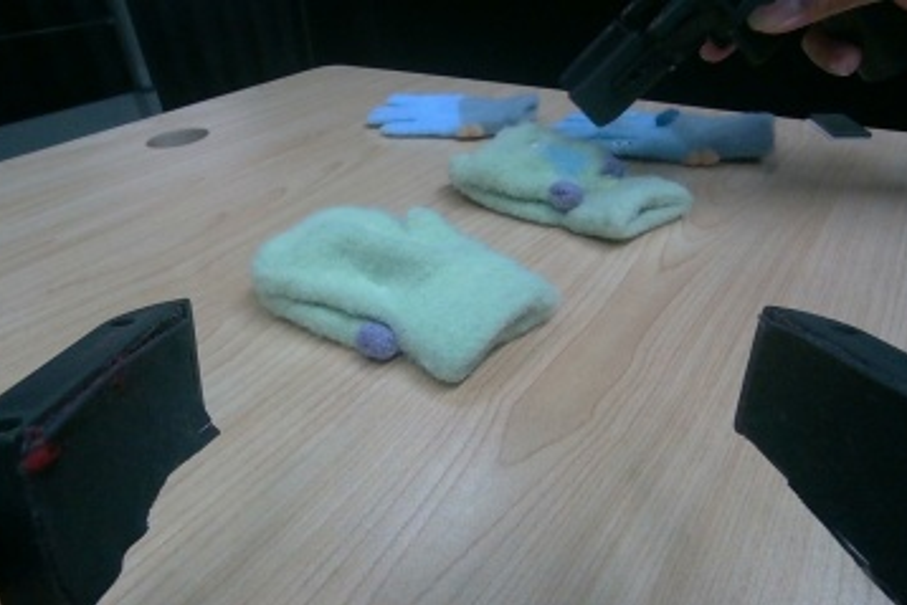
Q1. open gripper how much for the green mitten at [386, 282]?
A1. Roughly 0.104 m.

